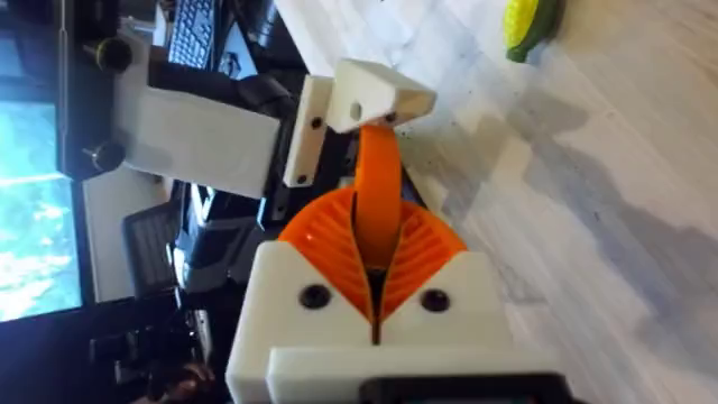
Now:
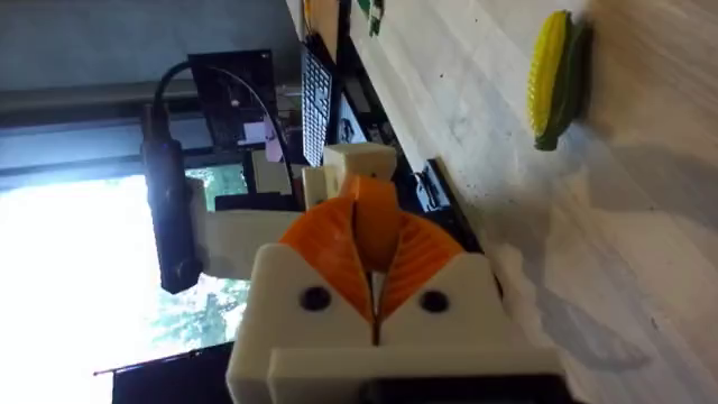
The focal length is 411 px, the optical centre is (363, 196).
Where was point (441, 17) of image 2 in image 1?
out of view
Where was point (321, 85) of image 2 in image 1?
[206, 7]
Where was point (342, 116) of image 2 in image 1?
[229, 48]
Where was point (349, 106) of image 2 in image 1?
[242, 36]
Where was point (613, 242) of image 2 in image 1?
[565, 150]
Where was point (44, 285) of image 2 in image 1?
out of view
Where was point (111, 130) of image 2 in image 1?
out of view
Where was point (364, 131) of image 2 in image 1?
[258, 68]
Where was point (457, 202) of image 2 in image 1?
hidden
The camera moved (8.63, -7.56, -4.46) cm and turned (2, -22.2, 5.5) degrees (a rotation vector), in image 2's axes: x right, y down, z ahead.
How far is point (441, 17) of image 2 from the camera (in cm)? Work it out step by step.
Match in image 1: out of view, so can't triangulate
Depth ≈ 46.4 cm
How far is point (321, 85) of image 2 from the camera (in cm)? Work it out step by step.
Match in image 1: (206, 7)
Lens distortion: small
Corrected for the turn = (206, 7) rotated by (-2, 22.2, -5.5) degrees = (358, 44)
Parallax in y = 44 - 85 = -41 px
Pixels from centre = 44 - 196 = -152 px
Depth = (focal length * move down - pixels from centre * move ahead) / parallax = (411 * (-7.56) - (-152) * (-4.46)) / (-41) = (-3107.16 - 677.92) / (-41) = -3785.08 / (-41) = 92.3 cm
